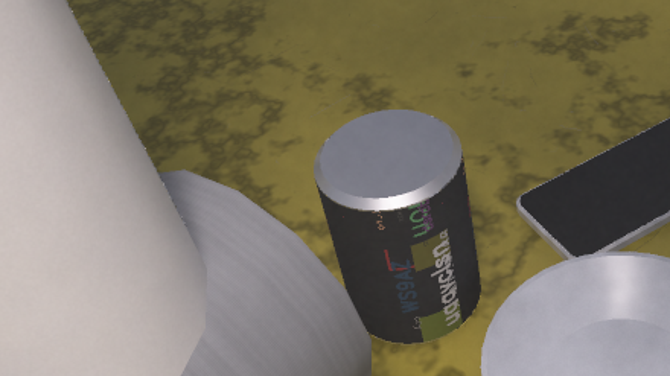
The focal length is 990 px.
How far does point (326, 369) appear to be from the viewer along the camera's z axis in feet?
1.00

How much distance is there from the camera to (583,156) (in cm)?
61.7

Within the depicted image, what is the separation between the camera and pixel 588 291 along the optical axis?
1.706ft

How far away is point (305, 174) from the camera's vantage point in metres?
0.66

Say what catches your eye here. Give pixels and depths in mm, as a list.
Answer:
- phone [635, 186]: 576 mm

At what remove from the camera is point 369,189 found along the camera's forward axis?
1.537 feet
